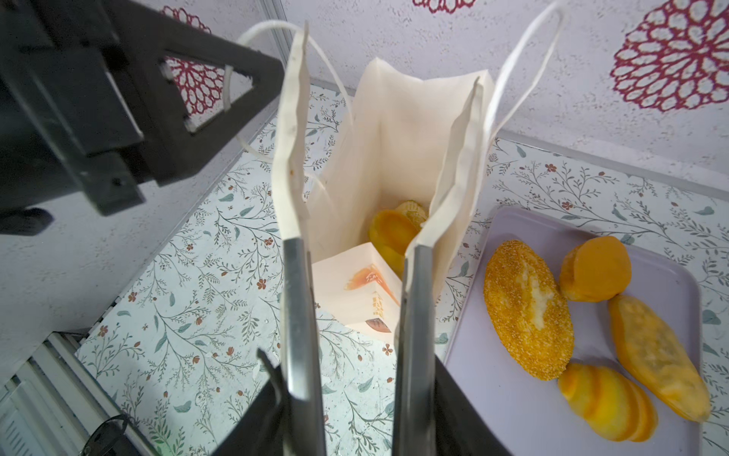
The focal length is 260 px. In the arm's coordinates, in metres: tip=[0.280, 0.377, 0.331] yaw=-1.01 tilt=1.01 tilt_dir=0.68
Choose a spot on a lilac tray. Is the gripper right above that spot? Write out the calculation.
Lilac tray: at (520, 404)
Spot straight below the gripper: (399, 379)
Error right in the picture ≈ 0.150 m
Error up in the picture ≈ -0.027 m
Picture right, in the arm's axes = (cos(yaw), sin(yaw)) = (cos(-1.01), sin(-1.01)) = (0.532, -0.847)
Picture up, in the arm's axes = (-sin(yaw), cos(yaw)) = (0.847, 0.532)
Move = error right × picture right + error up × picture up = 0.150 × (0.532, -0.847) + (-0.027) × (0.847, 0.532) = (0.057, -0.141) m
Target = tip + move = (0.280, 0.377) + (0.057, -0.141) = (0.337, 0.236) m
Length of the move = √(0.057² + (-0.141)²) = 0.152 m
Lined up (within 0.02 m)? 0.152 ≥ 0.02, so no
